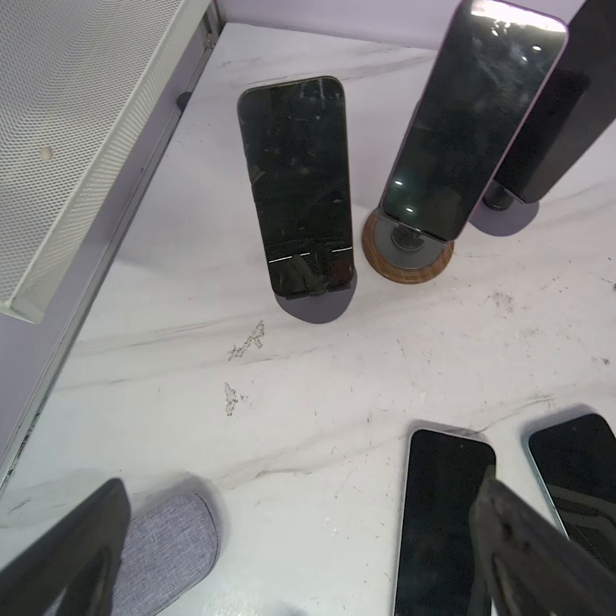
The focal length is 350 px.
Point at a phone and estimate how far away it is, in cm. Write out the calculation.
Position in the image: (296, 181)
Endpoints: (253, 196), (348, 181)
Span in pixels = √((348 - 253)² + (196 - 181)²) = 96 px
Physical span ≈ 7.0 cm
Distance from the camera = focal length · physical span / span in pixels = 350 · 7.0 / 96 = 25.5 cm
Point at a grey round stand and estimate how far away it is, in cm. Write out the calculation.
Position in the image: (314, 309)
Endpoints: (287, 313), (353, 296)
Span in pixels = √((353 - 287)² + (313 - 296)²) = 68 px
Physical span ≈ 6.8 cm
Distance from the camera = focal length · physical span / span in pixels = 350 · 6.8 / 68 = 35.0 cm
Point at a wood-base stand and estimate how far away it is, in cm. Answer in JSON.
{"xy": [408, 261], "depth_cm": 35.1}
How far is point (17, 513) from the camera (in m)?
0.310
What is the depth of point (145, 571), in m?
0.263
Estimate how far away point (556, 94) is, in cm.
27.8
